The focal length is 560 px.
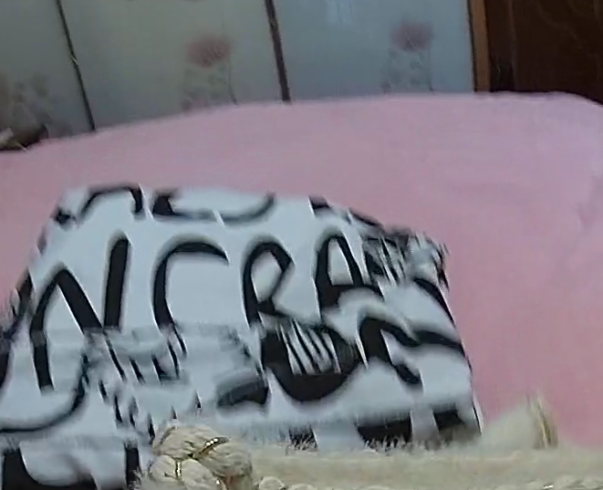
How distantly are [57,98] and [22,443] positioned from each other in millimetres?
1925

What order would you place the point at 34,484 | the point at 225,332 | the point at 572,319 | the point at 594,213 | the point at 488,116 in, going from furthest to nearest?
1. the point at 488,116
2. the point at 594,213
3. the point at 572,319
4. the point at 225,332
5. the point at 34,484

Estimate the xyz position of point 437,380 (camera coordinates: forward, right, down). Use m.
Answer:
(0.259, 0.066, 0.060)

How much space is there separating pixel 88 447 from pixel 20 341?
0.110 meters

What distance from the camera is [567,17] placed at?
2394 millimetres

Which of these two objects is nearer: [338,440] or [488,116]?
[338,440]

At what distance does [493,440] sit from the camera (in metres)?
0.248

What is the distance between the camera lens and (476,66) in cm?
191.8

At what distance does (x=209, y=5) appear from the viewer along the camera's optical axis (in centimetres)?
179.7

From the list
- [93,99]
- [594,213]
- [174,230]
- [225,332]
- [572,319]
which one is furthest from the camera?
[93,99]

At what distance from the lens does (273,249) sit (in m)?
0.393

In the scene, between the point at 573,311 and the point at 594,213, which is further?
the point at 594,213

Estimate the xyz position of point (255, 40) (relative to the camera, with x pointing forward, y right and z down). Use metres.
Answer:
(1.861, -0.119, -0.712)

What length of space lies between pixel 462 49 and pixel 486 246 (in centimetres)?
155.7

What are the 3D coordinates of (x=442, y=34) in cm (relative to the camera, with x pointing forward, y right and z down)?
(188.2, 52.8, -76.9)

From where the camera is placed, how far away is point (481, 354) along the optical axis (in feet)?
1.369

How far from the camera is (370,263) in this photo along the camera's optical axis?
38.4cm

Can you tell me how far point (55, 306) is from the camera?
1.070 feet

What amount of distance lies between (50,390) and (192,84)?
1782 millimetres

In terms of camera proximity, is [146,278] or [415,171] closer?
[146,278]

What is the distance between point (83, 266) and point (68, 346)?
72mm

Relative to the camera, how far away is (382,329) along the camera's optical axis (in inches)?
12.36

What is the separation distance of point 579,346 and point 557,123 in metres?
0.797
